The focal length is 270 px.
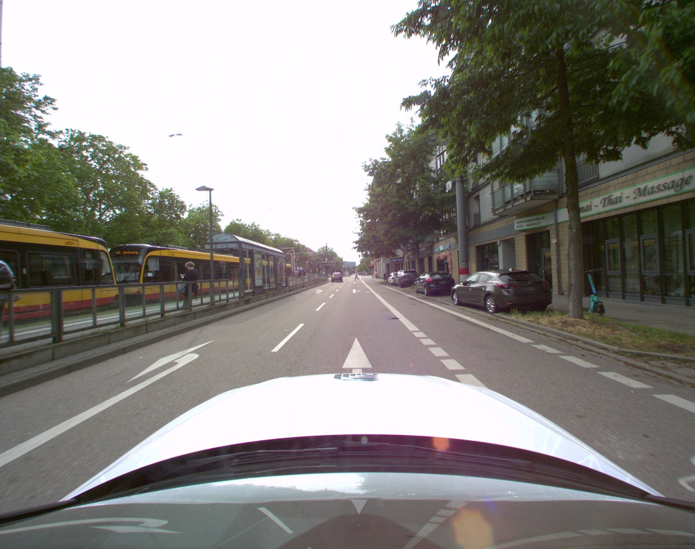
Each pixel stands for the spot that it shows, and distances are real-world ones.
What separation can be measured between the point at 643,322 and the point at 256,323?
372 inches

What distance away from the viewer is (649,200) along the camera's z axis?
800 centimetres

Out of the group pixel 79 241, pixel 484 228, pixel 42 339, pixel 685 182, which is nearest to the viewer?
pixel 42 339

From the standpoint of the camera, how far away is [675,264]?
8146mm

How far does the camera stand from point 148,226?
4453 cm

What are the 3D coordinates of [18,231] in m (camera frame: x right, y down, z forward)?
(-10.89, -1.41, 9.08)

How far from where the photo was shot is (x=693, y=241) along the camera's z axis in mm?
7713

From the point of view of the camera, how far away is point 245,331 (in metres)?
7.00

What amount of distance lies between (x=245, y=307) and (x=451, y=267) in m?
19.4

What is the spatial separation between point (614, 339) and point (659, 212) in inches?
253

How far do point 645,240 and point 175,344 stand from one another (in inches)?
569

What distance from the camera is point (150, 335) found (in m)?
6.19

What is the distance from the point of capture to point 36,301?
9.48 meters

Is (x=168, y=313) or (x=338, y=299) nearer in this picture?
(x=168, y=313)

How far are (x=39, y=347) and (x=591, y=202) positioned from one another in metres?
15.7

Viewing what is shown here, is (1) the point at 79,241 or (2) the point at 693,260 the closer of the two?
(2) the point at 693,260

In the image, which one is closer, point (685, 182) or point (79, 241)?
point (685, 182)

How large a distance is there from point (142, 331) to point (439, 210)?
17896 mm

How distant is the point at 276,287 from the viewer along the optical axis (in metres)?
18.5

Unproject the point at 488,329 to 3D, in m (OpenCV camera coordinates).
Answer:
(3.58, 1.36, 6.73)

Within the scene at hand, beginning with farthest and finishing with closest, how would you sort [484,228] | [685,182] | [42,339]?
[484,228] > [685,182] > [42,339]

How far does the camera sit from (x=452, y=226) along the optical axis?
782 inches

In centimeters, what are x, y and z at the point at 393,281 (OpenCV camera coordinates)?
(522, 81, 3003)
